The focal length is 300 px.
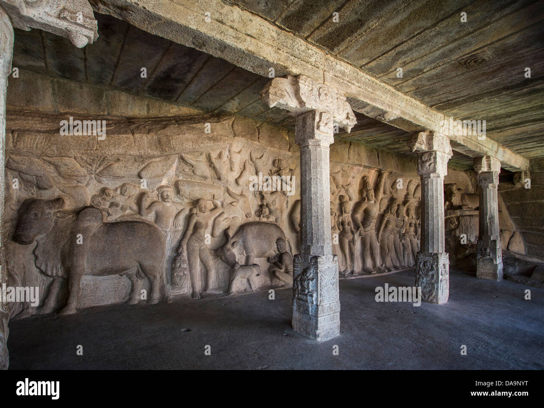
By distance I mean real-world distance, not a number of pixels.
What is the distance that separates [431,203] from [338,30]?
12.1 ft

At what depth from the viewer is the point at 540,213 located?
903 centimetres

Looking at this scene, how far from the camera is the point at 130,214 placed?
494 cm

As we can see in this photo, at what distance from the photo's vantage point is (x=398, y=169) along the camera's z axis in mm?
8560

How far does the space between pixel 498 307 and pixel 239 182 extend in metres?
5.04

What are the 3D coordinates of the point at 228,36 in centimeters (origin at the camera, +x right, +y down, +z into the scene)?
(-39, -152, 271)

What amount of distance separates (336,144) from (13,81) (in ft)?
19.4

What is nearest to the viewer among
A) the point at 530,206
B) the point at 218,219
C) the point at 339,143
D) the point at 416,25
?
the point at 416,25

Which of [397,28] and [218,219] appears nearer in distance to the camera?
[397,28]

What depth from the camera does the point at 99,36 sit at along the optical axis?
314cm

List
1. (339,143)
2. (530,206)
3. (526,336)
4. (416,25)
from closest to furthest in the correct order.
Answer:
1. (416,25)
2. (526,336)
3. (339,143)
4. (530,206)

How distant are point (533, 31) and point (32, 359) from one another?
233 inches

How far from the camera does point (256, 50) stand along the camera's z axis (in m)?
2.90

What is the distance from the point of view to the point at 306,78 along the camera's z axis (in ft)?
11.0

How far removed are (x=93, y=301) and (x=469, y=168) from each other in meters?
11.6

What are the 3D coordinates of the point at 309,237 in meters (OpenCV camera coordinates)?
(0.46, 0.41, 3.69)

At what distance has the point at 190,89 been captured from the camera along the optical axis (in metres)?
4.48

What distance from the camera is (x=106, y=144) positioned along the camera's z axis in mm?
4443

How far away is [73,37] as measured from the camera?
2.14 m

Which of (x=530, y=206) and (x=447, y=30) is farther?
(x=530, y=206)

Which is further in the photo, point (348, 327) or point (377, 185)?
point (377, 185)

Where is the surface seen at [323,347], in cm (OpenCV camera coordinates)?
(57, 159, 331)
